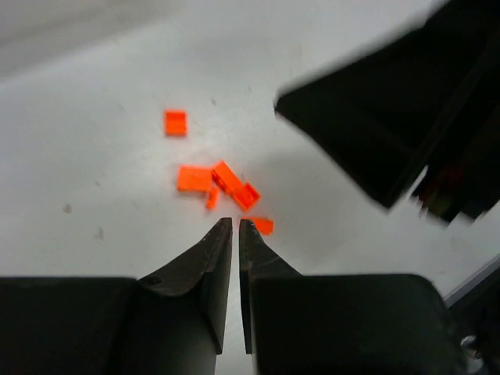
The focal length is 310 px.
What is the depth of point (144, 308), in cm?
4.1
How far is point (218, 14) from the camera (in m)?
0.259
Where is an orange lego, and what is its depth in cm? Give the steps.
Location: (176, 119)
Opposite edges: (164, 123), (186, 123)
Apparent size = 186 - 164 = 22 px
True size ~ 1.6 cm
Distance from the camera = focal length * true size / apparent size = 310 * 1.6 / 22 = 22.5 cm
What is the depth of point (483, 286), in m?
0.292
